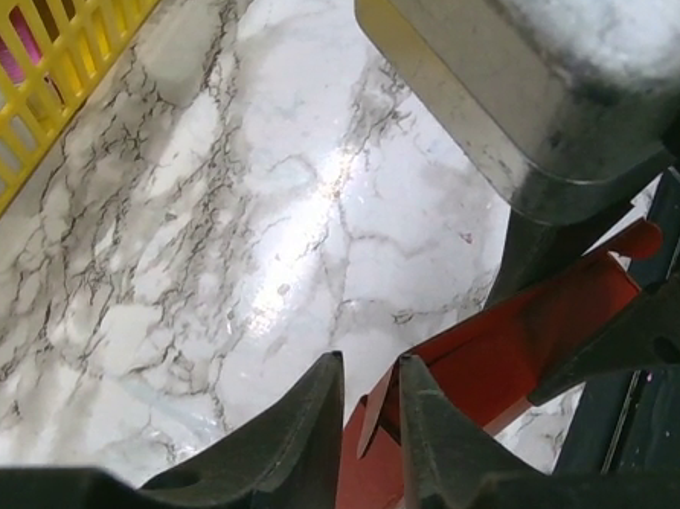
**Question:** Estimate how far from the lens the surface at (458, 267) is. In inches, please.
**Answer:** ~14.8in.

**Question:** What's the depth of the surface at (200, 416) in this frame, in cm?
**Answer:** ~33.3cm.

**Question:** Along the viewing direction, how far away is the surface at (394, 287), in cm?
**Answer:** ~36.7cm.

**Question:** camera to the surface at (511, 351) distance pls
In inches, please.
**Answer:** ~7.3in.

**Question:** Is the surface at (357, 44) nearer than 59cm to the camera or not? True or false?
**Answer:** True.

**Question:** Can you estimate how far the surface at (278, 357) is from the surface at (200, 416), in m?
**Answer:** ~0.053m.

